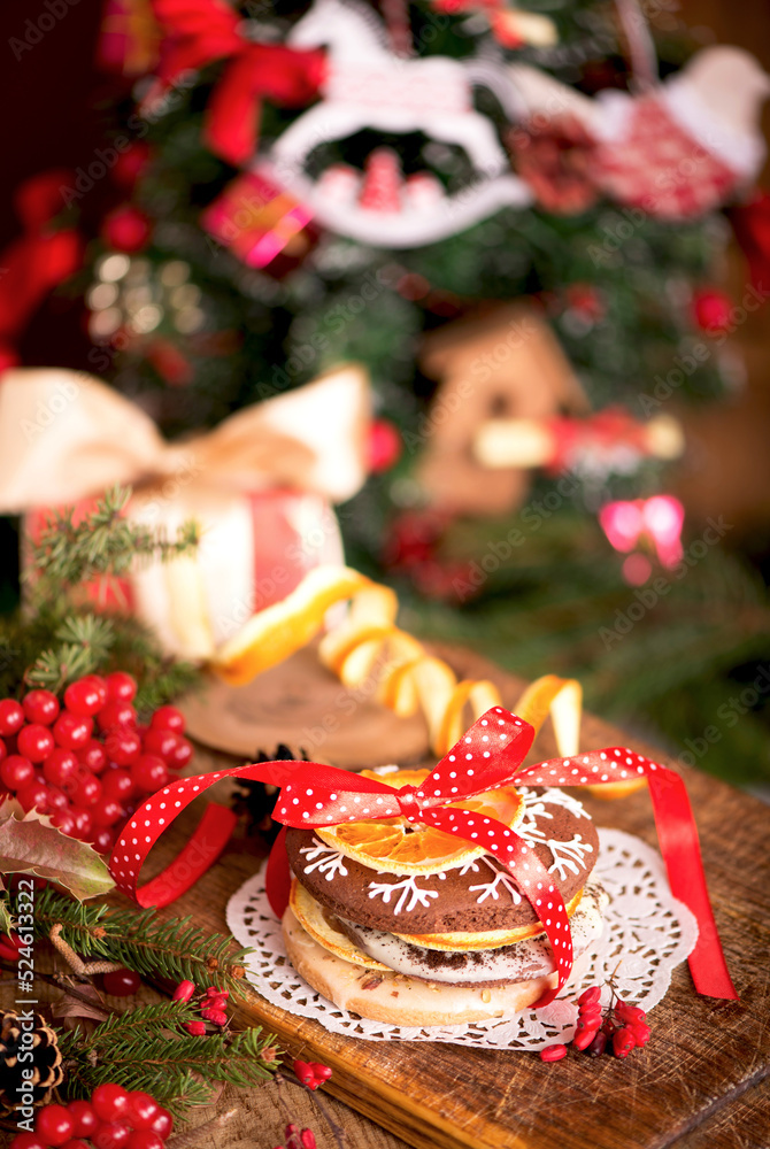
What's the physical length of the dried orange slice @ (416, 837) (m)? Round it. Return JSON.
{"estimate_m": 0.05}
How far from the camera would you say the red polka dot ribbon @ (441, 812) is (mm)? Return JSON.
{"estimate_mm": 424}
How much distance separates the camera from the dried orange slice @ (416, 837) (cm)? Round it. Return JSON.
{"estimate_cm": 44}
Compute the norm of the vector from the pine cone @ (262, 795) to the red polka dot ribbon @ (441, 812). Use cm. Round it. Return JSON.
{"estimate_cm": 9}
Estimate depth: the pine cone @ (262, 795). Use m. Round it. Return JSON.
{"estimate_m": 0.49}
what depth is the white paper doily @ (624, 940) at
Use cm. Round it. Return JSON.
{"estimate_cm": 45}
